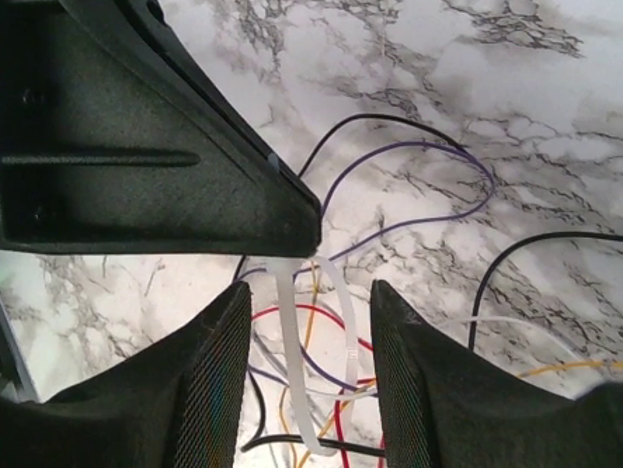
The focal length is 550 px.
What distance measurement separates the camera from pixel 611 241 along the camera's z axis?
245 mm

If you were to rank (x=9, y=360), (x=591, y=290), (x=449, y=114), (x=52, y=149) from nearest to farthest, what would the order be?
(x=52, y=149) → (x=591, y=290) → (x=449, y=114) → (x=9, y=360)

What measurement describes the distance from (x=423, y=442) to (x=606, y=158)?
0.23 meters

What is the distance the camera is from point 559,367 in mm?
237

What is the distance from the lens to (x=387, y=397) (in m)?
0.11

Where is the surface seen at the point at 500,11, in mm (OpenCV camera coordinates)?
(112, -131, 322)

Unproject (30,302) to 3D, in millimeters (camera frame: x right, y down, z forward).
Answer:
(-224, 55, 439)

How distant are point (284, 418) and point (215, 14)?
0.34 metres

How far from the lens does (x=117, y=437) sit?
0.05 metres

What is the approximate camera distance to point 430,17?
1.136 feet

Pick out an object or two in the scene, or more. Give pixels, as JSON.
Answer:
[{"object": "white zip tie", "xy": [293, 367]}]

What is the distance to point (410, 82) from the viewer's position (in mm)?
334

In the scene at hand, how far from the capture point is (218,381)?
0.318ft

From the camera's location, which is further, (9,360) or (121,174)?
(9,360)

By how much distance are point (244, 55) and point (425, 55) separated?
15.1 cm

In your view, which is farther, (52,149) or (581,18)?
(581,18)

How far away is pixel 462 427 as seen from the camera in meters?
0.06
